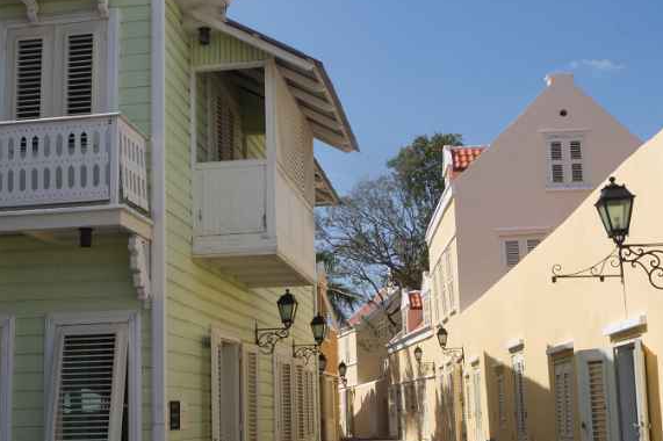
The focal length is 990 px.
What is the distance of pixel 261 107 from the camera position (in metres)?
14.8

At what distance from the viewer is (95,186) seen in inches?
383

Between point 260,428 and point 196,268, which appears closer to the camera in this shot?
point 196,268

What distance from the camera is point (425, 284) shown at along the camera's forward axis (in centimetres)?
3266

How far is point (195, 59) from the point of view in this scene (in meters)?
12.1

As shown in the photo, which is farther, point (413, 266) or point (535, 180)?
point (413, 266)

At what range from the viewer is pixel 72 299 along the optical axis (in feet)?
34.5

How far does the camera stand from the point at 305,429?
19236 mm

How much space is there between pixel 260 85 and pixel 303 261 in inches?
100

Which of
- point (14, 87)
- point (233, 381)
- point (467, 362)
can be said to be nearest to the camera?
point (14, 87)

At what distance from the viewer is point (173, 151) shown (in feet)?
37.0

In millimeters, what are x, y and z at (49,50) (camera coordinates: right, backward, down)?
(-3155, -11121, -1901)

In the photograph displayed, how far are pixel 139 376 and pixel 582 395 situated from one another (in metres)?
4.68

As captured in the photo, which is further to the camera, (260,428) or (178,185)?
(260,428)

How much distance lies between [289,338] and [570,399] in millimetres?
7057

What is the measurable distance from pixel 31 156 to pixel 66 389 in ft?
7.97

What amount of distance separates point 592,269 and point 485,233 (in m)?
14.5

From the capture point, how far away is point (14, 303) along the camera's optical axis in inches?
419

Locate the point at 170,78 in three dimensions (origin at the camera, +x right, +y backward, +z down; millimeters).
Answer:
(-1822, -11212, -1605)

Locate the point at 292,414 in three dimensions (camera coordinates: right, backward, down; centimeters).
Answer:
(-70, -1744, 344)

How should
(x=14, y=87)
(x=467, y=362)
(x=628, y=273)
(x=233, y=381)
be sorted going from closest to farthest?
(x=628, y=273)
(x=14, y=87)
(x=233, y=381)
(x=467, y=362)

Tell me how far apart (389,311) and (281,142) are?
103 ft

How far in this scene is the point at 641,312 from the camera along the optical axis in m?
8.80
